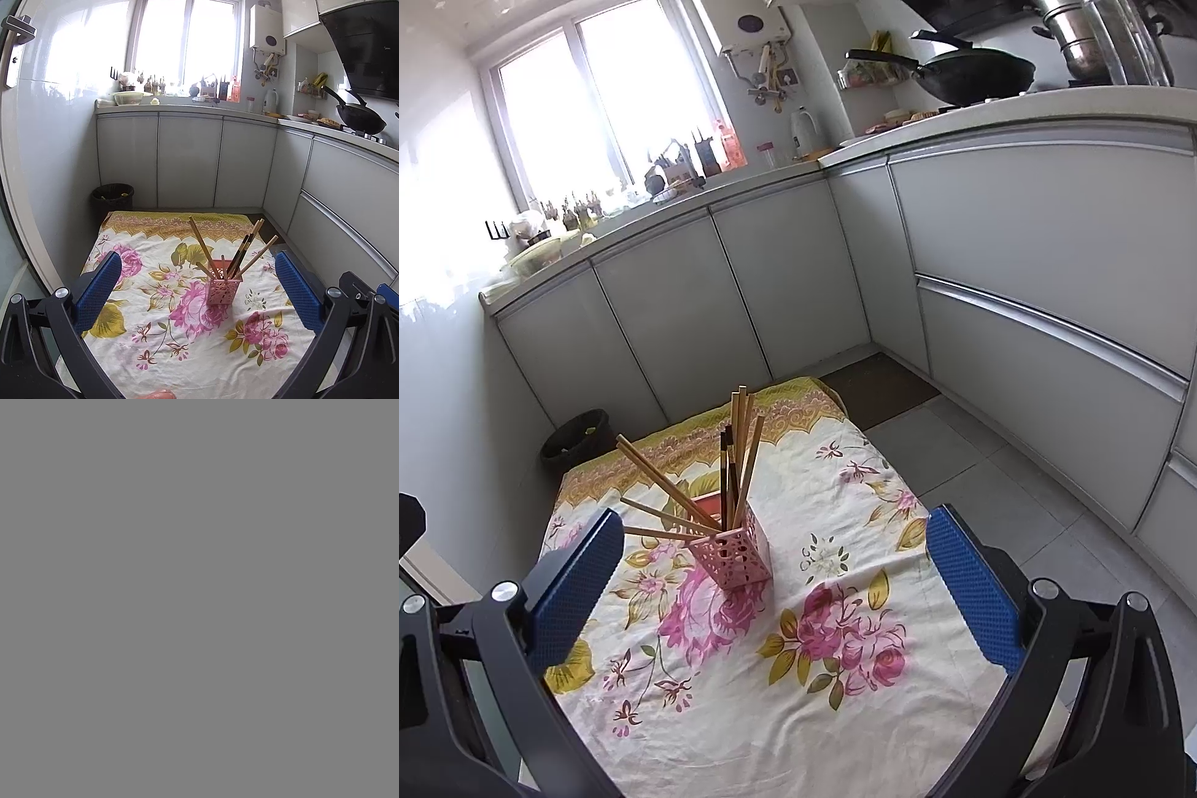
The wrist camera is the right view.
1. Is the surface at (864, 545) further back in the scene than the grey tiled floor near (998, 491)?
No
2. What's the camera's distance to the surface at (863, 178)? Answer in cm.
91.7
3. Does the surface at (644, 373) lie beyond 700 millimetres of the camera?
Yes
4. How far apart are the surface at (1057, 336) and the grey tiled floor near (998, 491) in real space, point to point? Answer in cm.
39.7
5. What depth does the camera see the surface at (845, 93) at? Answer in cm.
115.5
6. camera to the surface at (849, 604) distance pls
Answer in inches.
14.3
